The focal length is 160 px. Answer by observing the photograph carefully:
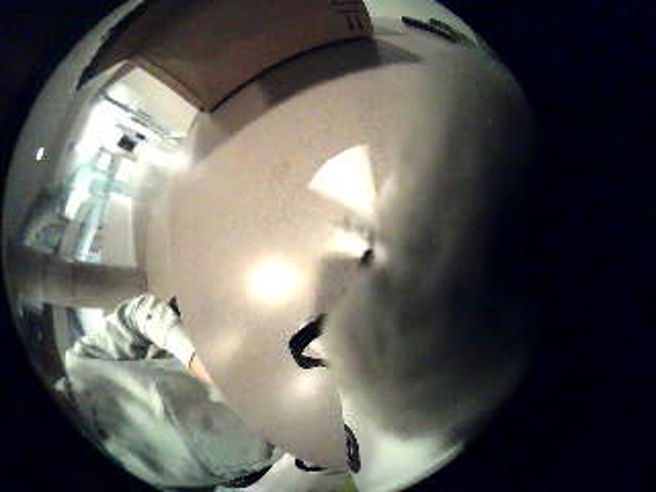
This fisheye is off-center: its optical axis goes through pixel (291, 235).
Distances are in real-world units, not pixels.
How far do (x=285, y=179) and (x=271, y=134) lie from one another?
4.8 centimetres

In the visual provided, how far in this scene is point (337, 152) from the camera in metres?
0.09

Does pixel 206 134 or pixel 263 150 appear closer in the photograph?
pixel 263 150

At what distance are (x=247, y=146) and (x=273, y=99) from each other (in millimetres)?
59

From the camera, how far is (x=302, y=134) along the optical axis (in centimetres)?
9.9

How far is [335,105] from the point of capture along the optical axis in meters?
0.09

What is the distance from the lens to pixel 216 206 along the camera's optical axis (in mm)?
122

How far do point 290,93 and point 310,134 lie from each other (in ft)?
0.22

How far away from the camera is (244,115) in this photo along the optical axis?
0.13 m

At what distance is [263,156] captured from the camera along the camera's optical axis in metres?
0.11

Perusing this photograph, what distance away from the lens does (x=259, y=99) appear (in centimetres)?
13.1

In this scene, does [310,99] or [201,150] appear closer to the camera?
[310,99]

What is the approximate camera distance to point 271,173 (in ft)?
0.34

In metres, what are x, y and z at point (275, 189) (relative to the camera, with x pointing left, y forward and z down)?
(0.010, 0.099, -0.029)

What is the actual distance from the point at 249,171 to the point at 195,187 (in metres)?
0.07

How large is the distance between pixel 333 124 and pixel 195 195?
0.14m

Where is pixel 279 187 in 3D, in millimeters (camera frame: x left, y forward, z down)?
(7, 98, -30)

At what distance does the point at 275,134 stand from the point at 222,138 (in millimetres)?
71

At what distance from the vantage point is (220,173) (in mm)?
128

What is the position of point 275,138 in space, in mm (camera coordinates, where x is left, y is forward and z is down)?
(12, 108, -73)
